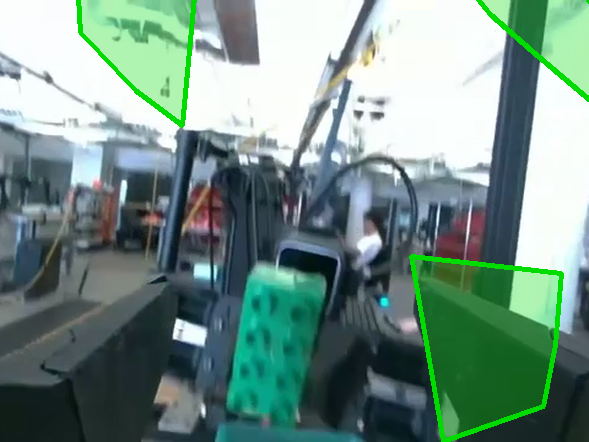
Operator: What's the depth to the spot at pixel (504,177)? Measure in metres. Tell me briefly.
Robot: Looks like 0.55 m.
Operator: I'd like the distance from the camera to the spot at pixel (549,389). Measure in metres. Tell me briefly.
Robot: Roughly 0.07 m.
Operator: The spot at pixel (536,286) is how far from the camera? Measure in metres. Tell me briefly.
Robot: About 3.70 m from the camera.
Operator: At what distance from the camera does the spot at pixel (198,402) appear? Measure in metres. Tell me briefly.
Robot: 0.63 m or so.
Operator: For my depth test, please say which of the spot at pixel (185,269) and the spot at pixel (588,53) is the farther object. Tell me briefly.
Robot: I think the spot at pixel (588,53).
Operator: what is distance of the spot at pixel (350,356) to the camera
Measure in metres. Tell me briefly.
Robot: Depth: 0.24 m.
